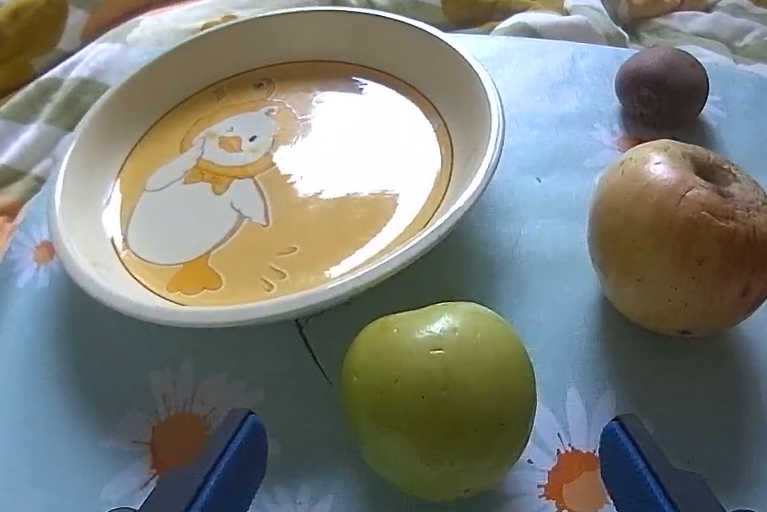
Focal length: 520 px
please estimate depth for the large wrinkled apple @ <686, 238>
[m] 0.142
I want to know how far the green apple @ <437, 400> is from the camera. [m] 0.123
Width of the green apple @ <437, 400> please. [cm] 5.0
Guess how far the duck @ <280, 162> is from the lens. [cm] 22.6
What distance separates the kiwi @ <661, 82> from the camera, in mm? 236
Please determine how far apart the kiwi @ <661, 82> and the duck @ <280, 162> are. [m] 0.194
